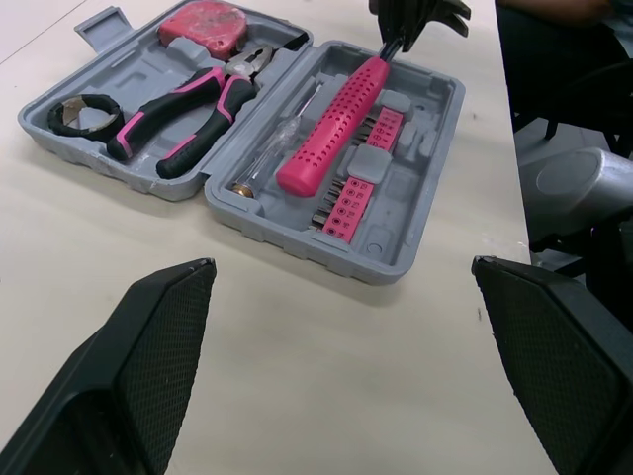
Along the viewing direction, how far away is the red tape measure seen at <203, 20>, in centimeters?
Around 30.7 cm.

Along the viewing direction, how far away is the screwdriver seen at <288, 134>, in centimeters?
Around 24.9 cm.

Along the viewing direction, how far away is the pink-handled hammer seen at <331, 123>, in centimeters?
Around 21.7 cm.

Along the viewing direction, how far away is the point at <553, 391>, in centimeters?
Around 7.0 cm.

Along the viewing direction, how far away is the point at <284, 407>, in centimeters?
Around 16.9 cm.

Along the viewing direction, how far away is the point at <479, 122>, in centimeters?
Around 30.5 cm.

